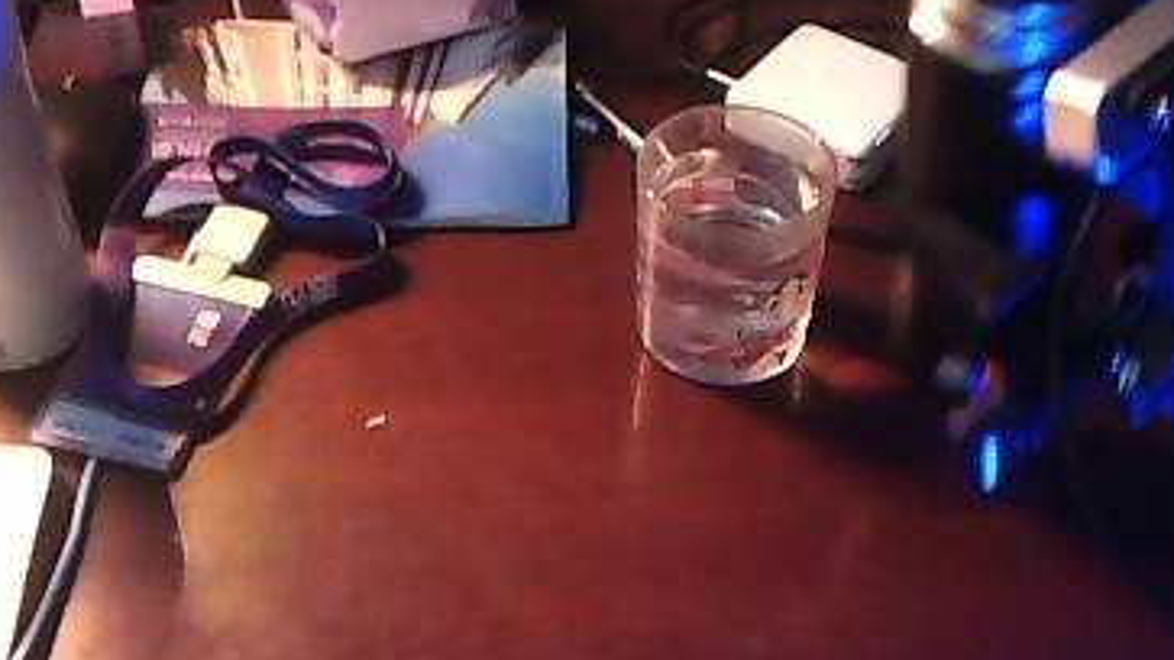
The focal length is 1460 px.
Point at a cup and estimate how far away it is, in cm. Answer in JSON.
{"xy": [732, 247], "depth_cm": 56.2}
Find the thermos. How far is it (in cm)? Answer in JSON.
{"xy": [991, 131], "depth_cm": 42.4}
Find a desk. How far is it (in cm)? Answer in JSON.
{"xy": [541, 629], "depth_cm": 53.0}
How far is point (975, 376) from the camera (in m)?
0.445
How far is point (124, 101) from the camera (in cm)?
71.1
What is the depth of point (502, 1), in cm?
75.5
